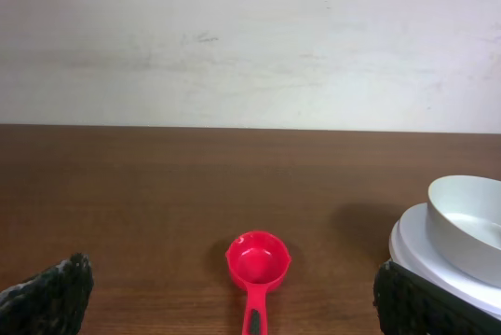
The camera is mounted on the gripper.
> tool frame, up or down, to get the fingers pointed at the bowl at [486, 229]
down
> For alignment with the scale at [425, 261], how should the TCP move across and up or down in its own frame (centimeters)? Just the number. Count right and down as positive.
[17.2, 12.6]
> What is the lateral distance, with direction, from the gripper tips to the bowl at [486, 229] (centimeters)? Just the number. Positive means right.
25.4
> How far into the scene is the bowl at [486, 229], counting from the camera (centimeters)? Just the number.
30.7
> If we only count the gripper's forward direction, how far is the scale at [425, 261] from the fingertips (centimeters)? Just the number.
14.0
